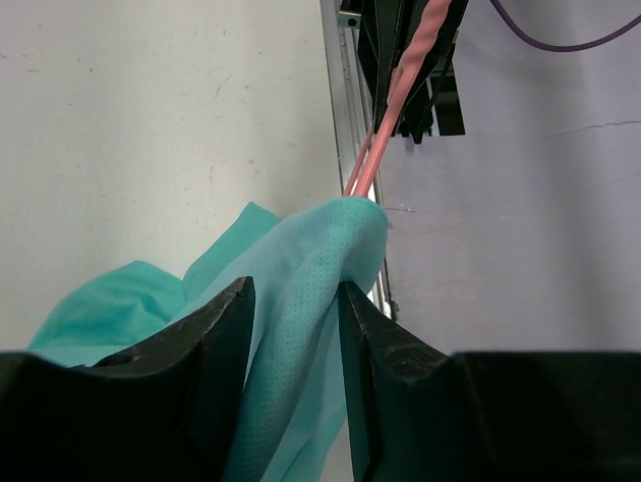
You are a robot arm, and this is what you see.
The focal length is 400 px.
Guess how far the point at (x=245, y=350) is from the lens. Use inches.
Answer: 5.3 inches
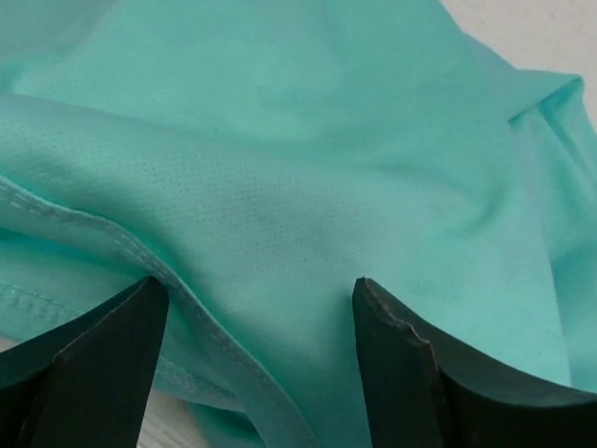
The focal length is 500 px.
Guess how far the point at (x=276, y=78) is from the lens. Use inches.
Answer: 7.8 inches
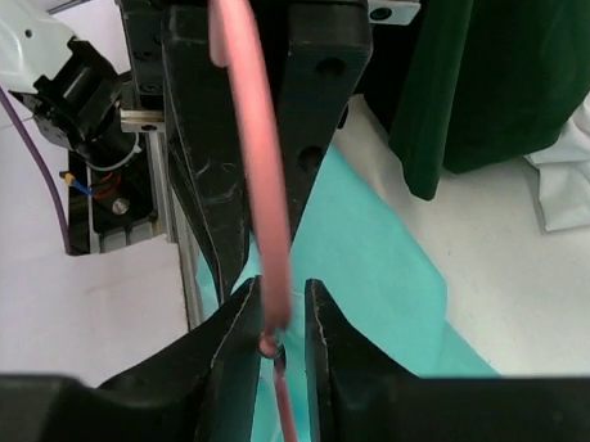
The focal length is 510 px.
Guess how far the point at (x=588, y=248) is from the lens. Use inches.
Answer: 16.2 inches
